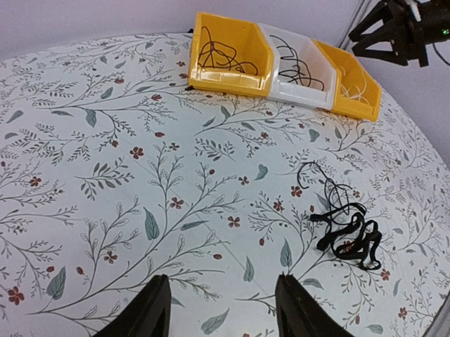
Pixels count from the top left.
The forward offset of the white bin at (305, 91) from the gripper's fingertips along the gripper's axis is 31.0cm.
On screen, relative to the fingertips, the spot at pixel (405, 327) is lower.
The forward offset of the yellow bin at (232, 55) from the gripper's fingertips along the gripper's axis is 41.4cm.
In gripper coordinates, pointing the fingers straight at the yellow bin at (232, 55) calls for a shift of 1.6cm to the right and 9.3cm up.
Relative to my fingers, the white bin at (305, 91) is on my right.
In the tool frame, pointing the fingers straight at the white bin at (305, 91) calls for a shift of 13.1cm to the right and 4.0cm up.
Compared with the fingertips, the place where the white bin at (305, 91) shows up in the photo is higher.
